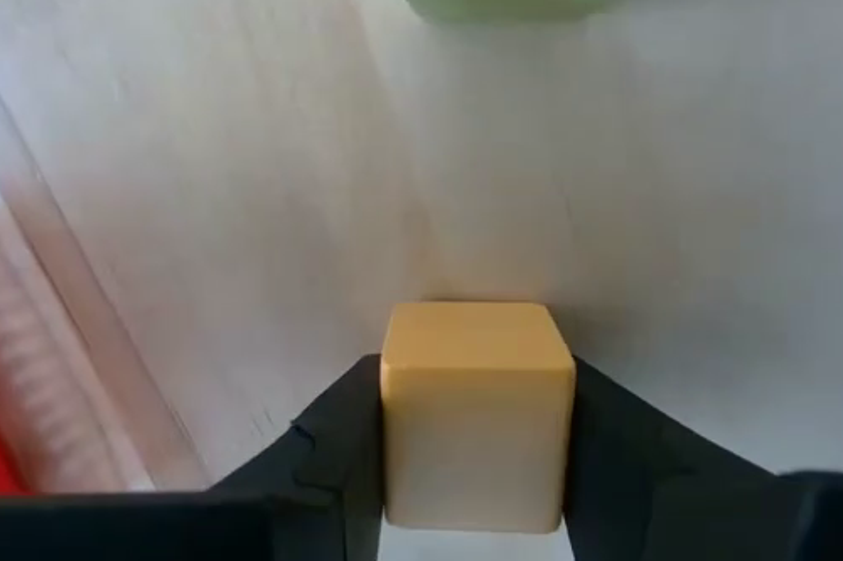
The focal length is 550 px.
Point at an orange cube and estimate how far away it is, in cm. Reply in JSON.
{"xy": [476, 413], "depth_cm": 8.5}
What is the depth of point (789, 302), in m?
0.106
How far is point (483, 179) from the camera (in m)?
0.105
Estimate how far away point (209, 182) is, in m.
0.113
